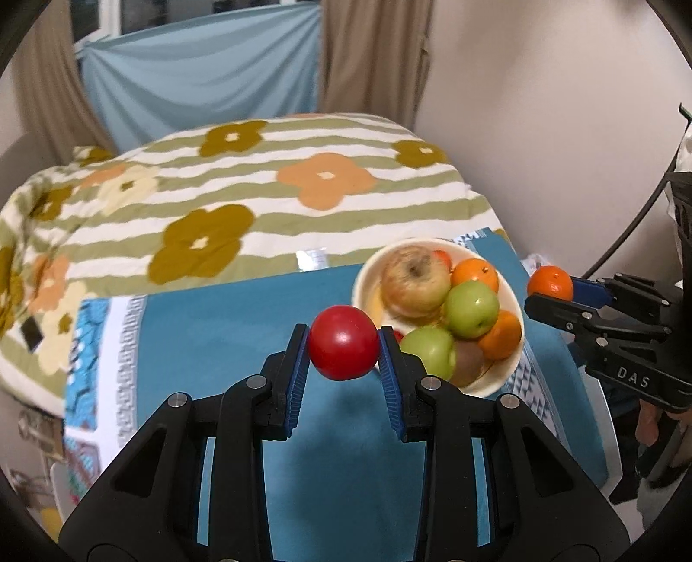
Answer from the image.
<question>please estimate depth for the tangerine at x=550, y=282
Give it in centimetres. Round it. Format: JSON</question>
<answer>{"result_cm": 14}</answer>
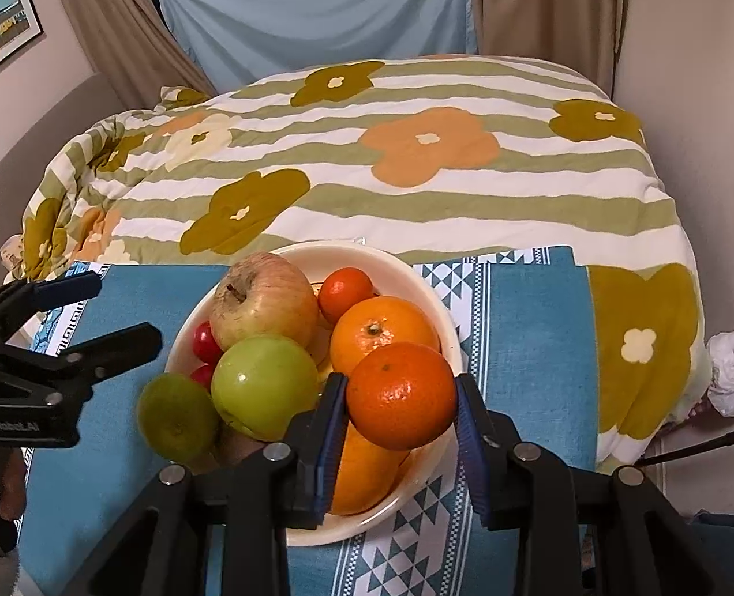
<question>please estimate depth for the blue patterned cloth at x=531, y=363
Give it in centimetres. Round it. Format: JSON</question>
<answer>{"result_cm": 20}</answer>
